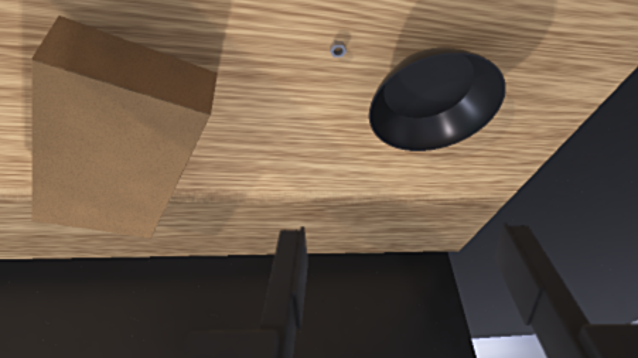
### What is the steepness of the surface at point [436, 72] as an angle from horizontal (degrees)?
~0°

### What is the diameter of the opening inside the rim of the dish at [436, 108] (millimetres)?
~124 mm

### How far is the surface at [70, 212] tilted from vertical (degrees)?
~90°

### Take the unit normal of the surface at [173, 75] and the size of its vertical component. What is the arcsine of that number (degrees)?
~0°

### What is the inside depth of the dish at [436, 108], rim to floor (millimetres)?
~31 mm

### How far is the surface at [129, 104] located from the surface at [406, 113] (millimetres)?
~257 mm

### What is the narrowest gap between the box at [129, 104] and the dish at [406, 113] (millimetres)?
~137 mm

